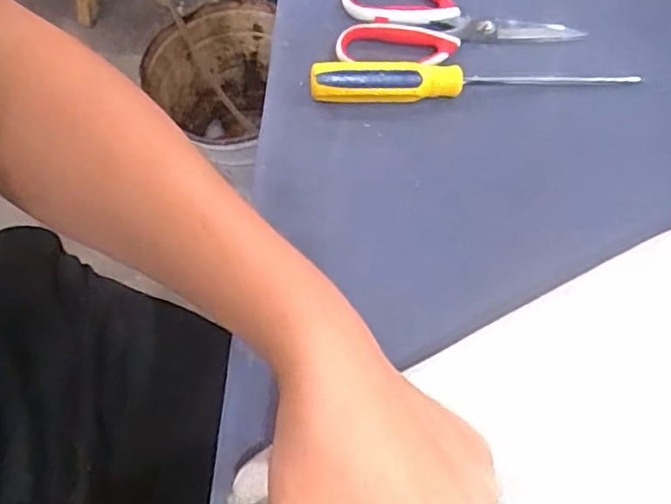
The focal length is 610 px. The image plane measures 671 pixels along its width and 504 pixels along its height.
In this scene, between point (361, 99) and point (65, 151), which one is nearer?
point (65, 151)

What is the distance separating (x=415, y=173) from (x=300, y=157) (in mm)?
85

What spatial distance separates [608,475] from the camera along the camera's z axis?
34.2 centimetres

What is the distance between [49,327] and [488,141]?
35.0cm

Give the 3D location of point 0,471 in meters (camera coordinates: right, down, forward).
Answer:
(-0.214, 0.139, 0.401)

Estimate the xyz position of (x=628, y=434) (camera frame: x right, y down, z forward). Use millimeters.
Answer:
(154, 94, 343)

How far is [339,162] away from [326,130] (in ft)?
0.098

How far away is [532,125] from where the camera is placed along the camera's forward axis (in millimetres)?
454

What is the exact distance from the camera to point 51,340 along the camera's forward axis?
44.8cm

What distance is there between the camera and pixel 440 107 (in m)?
0.459

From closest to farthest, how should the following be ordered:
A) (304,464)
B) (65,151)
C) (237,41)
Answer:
(304,464), (65,151), (237,41)

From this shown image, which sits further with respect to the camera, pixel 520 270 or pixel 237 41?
pixel 237 41

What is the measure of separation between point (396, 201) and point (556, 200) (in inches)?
4.44

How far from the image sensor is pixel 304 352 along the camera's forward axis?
0.280 m

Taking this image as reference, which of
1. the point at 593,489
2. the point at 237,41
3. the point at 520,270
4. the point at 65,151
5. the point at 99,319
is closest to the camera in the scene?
the point at 65,151

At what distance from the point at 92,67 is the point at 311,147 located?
7.12 inches

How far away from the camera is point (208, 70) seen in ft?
3.995

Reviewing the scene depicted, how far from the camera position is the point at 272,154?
0.446 meters

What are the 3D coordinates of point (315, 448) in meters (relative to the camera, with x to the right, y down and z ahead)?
(-0.009, 0.082, 0.270)

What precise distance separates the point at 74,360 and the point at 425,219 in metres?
0.278

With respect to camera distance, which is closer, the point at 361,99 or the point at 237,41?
the point at 361,99

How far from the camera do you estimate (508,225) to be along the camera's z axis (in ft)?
1.430

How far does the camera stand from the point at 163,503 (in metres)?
0.468
